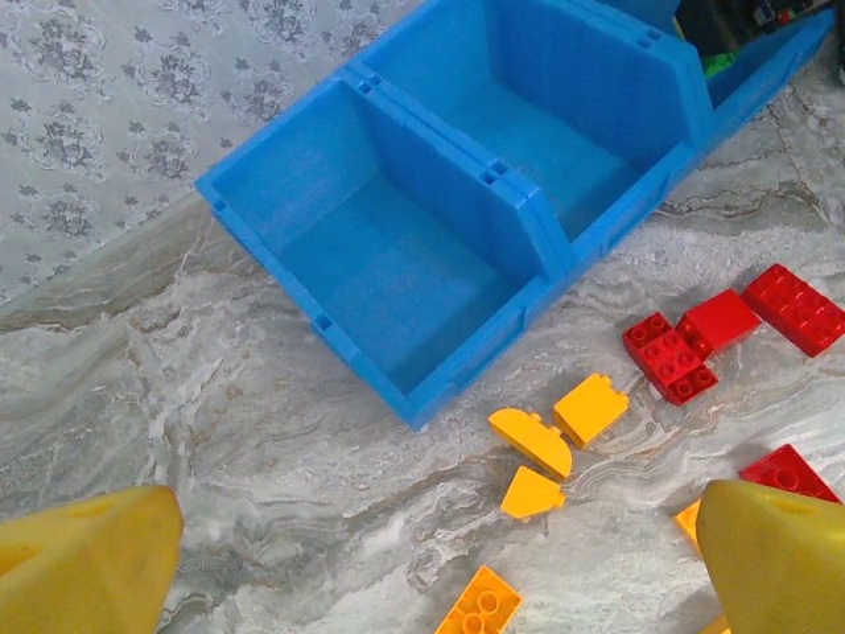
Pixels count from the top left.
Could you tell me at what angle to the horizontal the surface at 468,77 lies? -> 87 degrees
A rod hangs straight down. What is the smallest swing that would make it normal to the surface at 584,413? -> 0 degrees
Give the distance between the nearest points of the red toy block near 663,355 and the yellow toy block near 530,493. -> 9.7 cm
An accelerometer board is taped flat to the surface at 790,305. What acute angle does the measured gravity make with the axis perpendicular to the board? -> 9 degrees
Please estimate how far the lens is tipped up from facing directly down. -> 27 degrees
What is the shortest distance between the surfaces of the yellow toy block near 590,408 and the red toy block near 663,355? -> 2.7 cm
